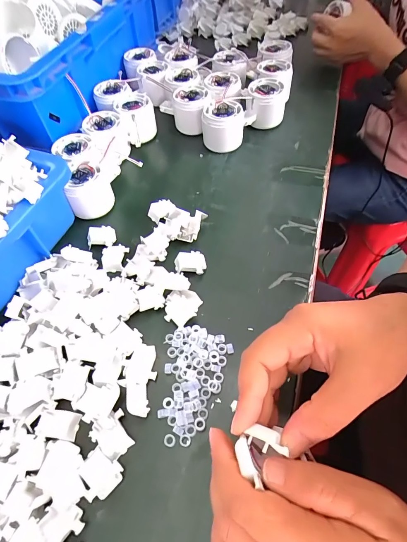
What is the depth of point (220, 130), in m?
0.42
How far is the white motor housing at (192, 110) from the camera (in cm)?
47.8
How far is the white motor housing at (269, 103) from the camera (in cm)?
47.7
